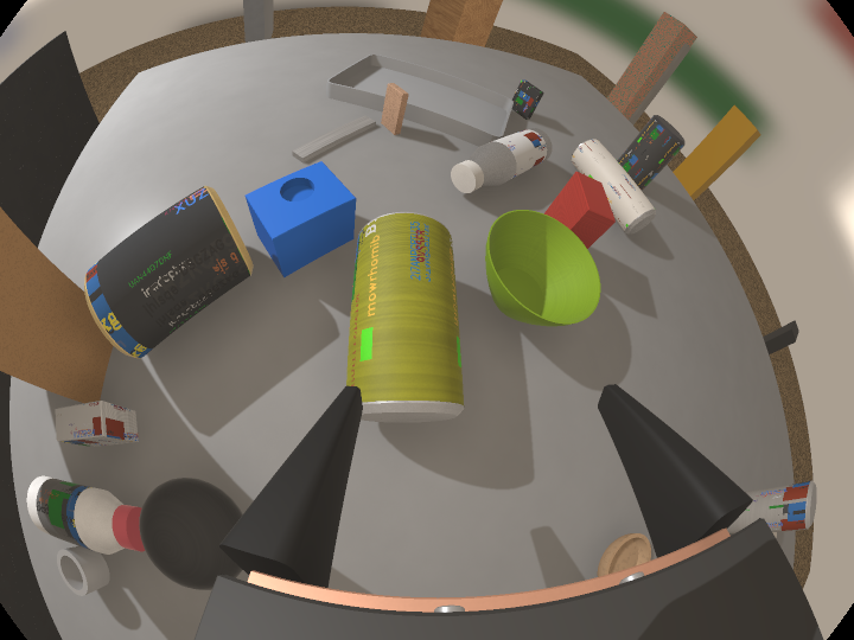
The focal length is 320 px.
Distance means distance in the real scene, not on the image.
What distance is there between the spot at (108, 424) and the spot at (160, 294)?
about 9.3cm
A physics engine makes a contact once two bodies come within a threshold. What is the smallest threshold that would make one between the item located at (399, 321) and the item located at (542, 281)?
about 2.3cm
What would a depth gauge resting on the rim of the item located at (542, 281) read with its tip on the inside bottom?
about 5.0cm
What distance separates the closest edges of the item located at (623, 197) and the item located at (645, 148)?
about 7.2cm
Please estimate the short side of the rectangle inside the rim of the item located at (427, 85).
about 13.7cm
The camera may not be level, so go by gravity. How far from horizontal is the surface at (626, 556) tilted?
about 0 degrees
